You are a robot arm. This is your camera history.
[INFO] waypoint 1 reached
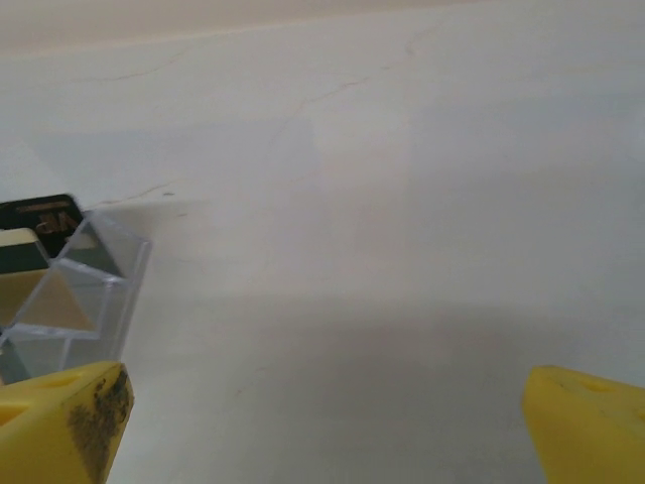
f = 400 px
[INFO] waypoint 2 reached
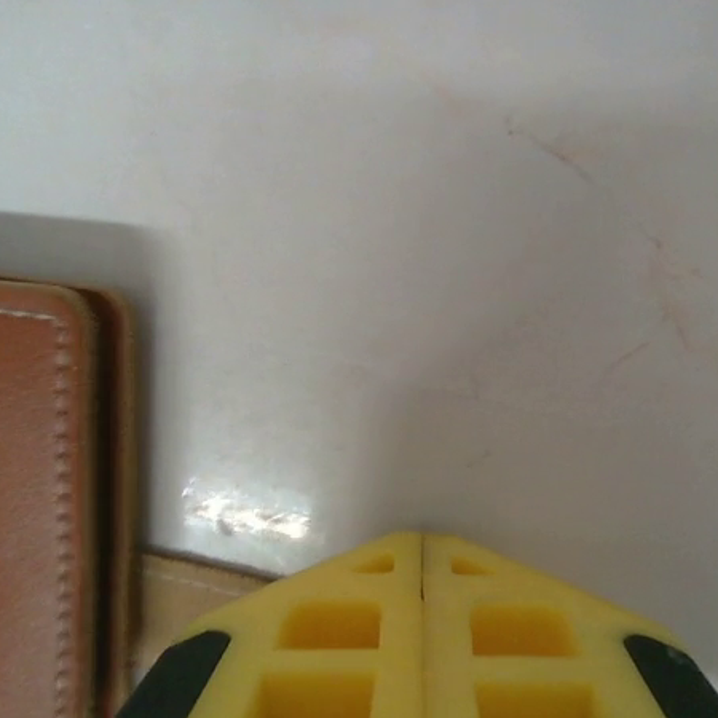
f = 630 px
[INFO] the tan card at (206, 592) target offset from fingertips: 3.4 cm to the left / 0.7 cm down / 0.0 cm forward.
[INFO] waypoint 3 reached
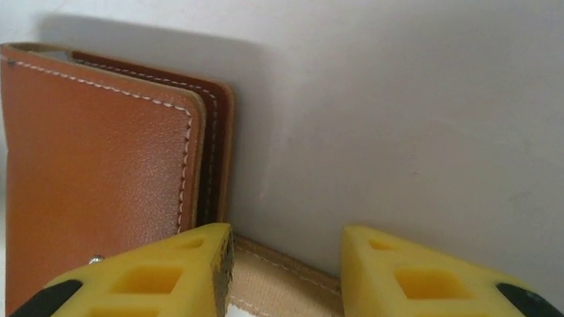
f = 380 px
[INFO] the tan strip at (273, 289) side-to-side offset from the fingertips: 0.3 cm to the left.
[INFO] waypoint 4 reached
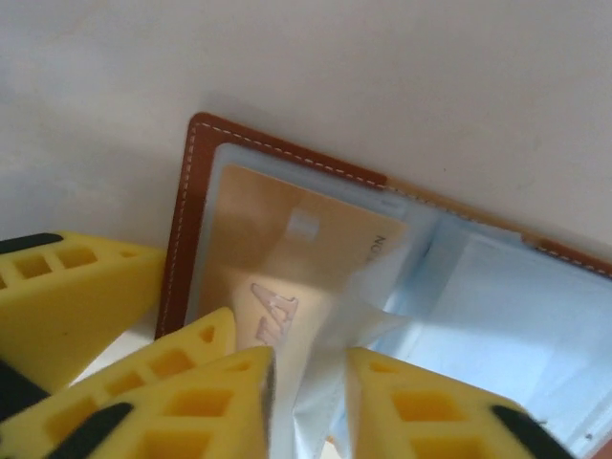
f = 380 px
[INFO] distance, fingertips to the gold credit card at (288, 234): 3.6 cm.
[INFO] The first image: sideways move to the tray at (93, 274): 10.9 cm to the left.
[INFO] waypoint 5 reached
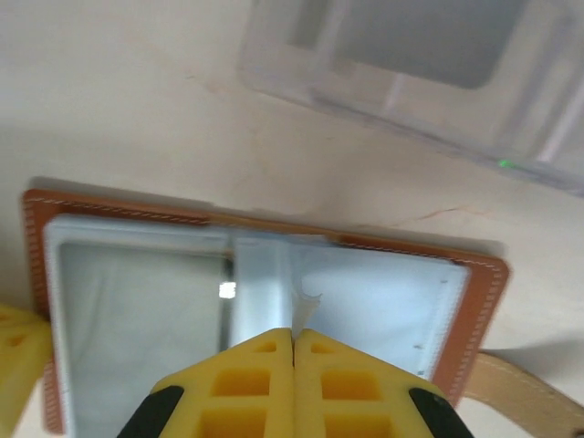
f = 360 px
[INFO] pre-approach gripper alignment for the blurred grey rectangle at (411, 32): 3.2 cm to the right / 7.4 cm up.
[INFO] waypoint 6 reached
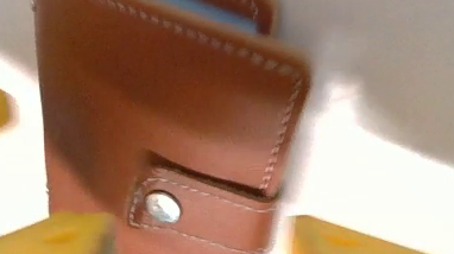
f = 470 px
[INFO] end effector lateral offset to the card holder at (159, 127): 1.0 cm to the left.
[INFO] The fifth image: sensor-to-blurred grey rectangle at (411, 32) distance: 9.9 cm.
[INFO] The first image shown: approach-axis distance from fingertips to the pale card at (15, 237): 7.0 cm.
